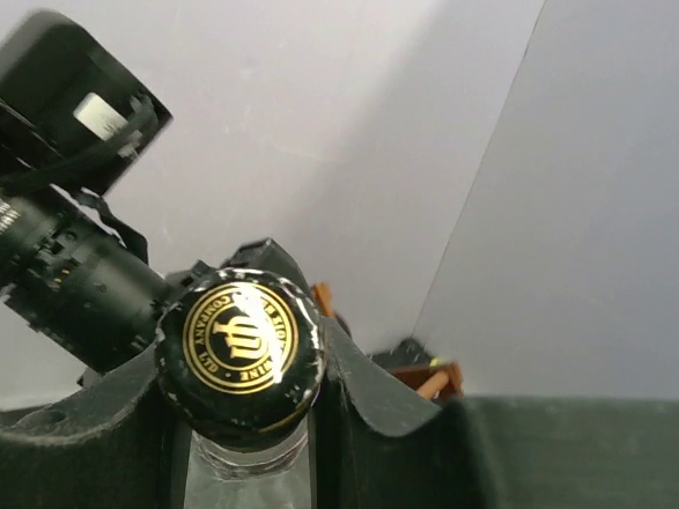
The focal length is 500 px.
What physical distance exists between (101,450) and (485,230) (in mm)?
829

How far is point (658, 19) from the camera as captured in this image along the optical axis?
645 mm

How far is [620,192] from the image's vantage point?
683mm

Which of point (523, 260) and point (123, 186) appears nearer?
point (123, 186)

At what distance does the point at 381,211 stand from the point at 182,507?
0.68m

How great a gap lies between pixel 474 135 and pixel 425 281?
0.26m

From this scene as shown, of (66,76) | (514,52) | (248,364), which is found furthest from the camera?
(514,52)

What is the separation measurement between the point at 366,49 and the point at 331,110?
0.08 meters

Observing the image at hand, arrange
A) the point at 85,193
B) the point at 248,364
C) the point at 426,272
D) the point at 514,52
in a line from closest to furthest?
the point at 248,364
the point at 85,193
the point at 514,52
the point at 426,272

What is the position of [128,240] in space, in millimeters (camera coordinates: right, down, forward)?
(-108, -7, 247)

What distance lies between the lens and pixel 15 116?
7.15 inches

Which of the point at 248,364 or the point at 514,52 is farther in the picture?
the point at 514,52

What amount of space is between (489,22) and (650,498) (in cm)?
76.9

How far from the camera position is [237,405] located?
83mm

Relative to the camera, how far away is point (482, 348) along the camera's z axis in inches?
33.20

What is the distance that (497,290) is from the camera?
0.82 meters

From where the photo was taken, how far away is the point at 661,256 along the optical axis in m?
0.65

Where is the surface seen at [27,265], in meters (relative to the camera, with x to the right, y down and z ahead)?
(-0.131, 0.004, 0.196)

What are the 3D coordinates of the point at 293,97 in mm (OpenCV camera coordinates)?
(-56, -186, 599)

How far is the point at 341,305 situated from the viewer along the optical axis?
830mm

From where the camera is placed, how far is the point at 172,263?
62.2 cm

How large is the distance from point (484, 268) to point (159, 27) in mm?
601

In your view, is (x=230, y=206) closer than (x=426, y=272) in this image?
Yes
